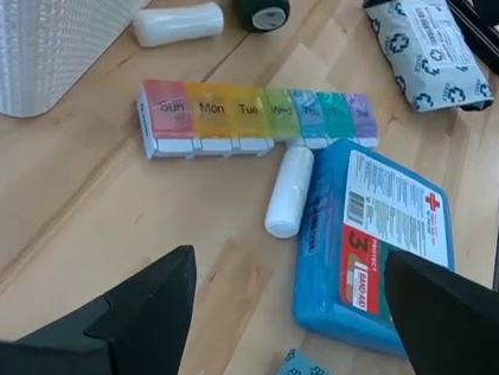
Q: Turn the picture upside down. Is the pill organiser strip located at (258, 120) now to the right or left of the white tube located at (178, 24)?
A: left
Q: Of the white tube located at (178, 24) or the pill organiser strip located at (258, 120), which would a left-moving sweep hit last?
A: the white tube
